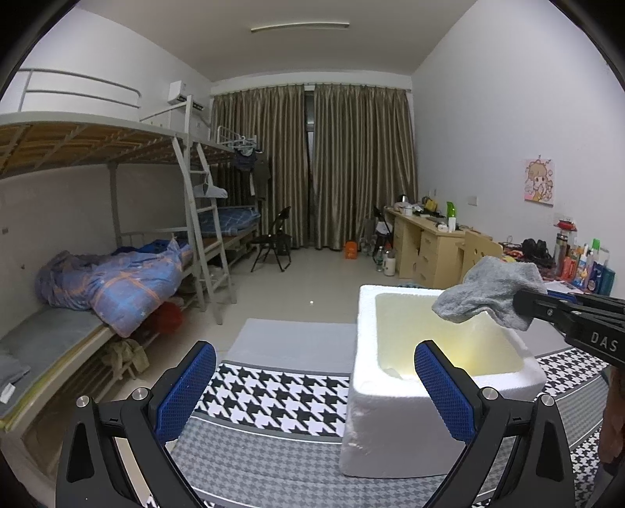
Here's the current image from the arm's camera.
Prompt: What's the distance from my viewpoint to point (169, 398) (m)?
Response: ~0.06 meters

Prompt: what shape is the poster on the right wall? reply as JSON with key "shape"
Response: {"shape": "rectangle"}

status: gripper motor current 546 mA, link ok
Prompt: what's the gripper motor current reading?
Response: 546 mA

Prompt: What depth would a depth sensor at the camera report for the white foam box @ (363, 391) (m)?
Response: ~0.14 meters

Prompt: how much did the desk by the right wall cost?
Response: can't tell from the photo

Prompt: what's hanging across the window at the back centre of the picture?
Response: long curtains

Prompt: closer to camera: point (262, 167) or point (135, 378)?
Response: point (135, 378)

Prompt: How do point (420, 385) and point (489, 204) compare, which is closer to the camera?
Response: point (420, 385)

